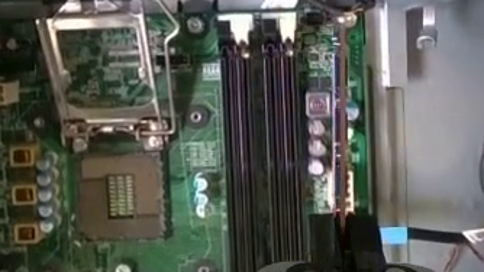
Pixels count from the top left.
[request] If the CPU socket stays put and the ram is nudged so they touch, which way is the ram nudged, left or right, as the camera sees it?
[reply] left
[request] If the ram and the CPU socket swapped places, would the ram end up farther right in the picture?
[reply] no
